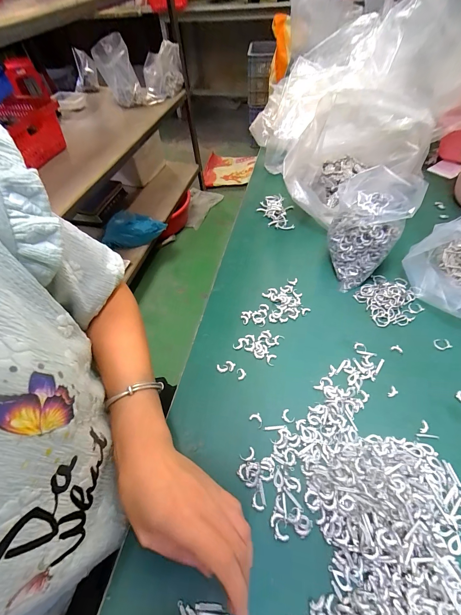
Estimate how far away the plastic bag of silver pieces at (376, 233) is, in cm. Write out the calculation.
Endpoints: (418, 175), (343, 291)
Physical span ≈ 19.9 cm
Span in the image = √((418 − 343)² + (291 − 175)²) = 138 px
Focal length ≈ 270 px
Distance = focal length × physical span / span in the image = 270 × 19.9 / 138 = 38.9 cm
